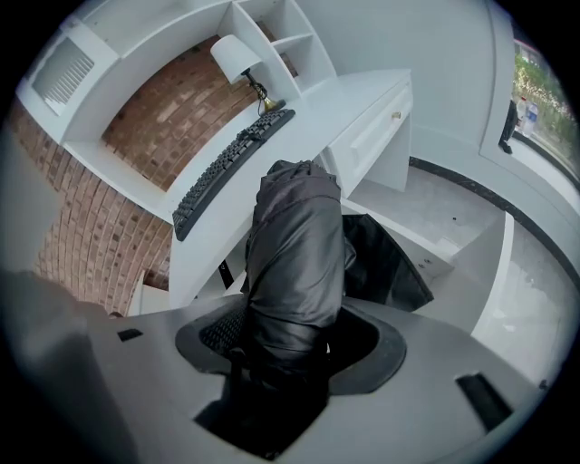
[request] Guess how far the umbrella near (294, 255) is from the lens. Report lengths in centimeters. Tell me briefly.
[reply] 8.9 cm or so.
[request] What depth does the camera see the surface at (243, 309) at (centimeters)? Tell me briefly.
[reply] The surface at (243, 309) sits about 8.9 cm away.
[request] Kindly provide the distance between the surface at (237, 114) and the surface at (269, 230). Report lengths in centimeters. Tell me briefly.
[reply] roughly 82.2 cm
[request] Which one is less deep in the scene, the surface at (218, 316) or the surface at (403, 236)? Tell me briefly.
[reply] It's the surface at (218, 316).
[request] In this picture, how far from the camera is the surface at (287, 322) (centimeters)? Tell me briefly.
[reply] Roughly 7.8 cm.
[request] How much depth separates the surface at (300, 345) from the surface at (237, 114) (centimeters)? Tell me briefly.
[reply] 50.1 cm.
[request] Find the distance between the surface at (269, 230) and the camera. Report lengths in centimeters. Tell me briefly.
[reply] Roughly 9.8 cm from the viewpoint.
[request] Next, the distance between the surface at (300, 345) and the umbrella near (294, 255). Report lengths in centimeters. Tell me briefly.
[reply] It comes to 6.2 cm.
